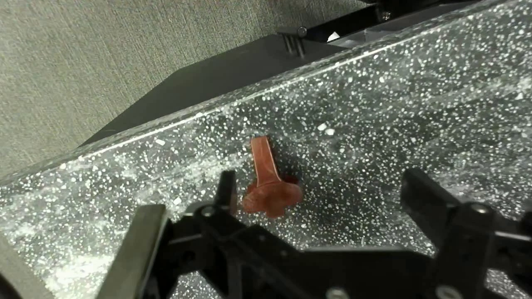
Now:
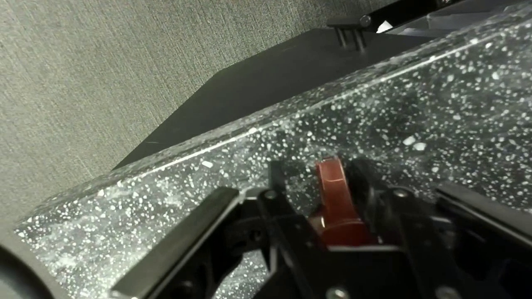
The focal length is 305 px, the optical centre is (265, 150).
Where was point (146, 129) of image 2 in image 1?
[102, 124]
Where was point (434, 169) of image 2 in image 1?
[341, 150]
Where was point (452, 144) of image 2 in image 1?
[353, 131]
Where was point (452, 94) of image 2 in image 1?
[352, 92]
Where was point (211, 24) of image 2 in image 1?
[172, 23]
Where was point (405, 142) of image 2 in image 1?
[318, 128]
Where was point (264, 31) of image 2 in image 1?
[225, 33]
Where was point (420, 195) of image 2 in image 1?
[331, 171]
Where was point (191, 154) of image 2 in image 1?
[147, 133]
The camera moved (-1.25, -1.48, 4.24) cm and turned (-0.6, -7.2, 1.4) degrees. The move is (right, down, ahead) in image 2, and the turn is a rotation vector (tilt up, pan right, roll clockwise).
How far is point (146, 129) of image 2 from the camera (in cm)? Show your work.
In image 1: (102, 124)
Lens distortion: small
Without the rotation = (102, 124) rotated by (0.6, 7.2, -1.4) degrees = (148, 126)
Shift in y = 126 - 129 = -3 px, too small to triangulate
Estimated depth ~ 106.6 cm
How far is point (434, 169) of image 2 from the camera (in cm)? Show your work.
In image 1: (341, 150)
Lens distortion: small
Without the rotation = (341, 150) rotated by (0.6, 7.2, -1.4) degrees = (383, 144)
Shift in x = 383 - 434 = -51 px
Pixels from centre = 383 - 265 = 118 px
Depth = (focal length * move right - pixels from centre * move ahead) / shift = (305 * (-1.25) - 118 * 4.24) / (-51) = (-381.25 - 500.32) / (-51) = -881.57 / (-51) = 17.3 cm
